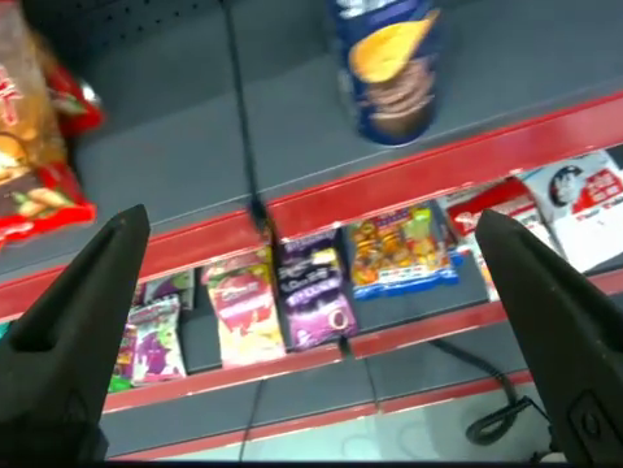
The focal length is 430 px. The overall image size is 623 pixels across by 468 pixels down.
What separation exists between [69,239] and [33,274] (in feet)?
0.154

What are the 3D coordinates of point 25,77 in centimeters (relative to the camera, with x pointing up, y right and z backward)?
(14.7, -26.8, -38.2)

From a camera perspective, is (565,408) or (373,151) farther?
(373,151)

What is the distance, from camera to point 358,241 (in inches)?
28.63

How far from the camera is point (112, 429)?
1.093 metres

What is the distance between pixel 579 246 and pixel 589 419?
0.672 metres

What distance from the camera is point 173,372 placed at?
0.717 meters

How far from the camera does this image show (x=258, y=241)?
359 millimetres

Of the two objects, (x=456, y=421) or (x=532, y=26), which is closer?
(x=532, y=26)

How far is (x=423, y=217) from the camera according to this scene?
723mm

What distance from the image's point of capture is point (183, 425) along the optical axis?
1.065 m

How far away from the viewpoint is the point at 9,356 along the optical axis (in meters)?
0.071

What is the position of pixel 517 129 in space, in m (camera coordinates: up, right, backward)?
(0.075, 0.148, -0.320)

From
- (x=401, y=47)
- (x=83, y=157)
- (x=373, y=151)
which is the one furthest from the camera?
(x=83, y=157)

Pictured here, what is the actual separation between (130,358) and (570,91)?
74.1cm

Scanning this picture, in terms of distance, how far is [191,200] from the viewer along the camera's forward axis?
0.364 m

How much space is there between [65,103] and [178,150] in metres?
0.156

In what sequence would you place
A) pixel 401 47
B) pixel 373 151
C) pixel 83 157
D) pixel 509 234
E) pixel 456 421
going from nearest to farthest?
pixel 509 234, pixel 401 47, pixel 373 151, pixel 83 157, pixel 456 421

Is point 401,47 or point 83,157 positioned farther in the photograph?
point 83,157

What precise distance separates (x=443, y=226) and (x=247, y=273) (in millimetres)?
340

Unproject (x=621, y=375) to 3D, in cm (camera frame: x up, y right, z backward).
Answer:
(-2.4, 5.3, -7.6)

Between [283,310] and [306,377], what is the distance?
0.401 meters

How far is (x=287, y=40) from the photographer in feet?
1.433
